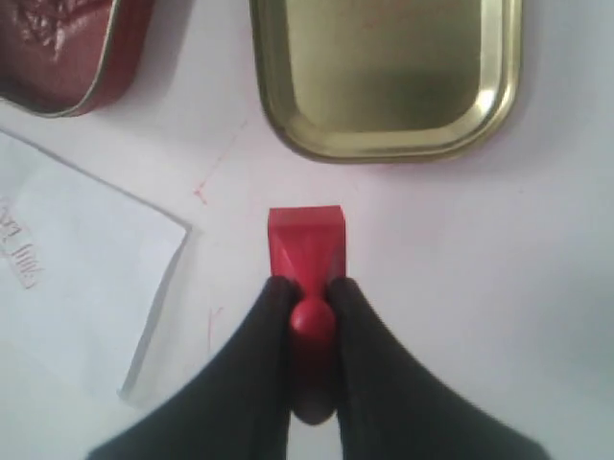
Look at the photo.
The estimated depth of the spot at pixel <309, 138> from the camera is 173 mm.
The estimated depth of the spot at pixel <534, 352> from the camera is 172 mm.
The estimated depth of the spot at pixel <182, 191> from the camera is 193 mm.
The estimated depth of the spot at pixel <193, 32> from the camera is 178 mm.
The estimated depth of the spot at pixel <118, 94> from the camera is 184 mm.
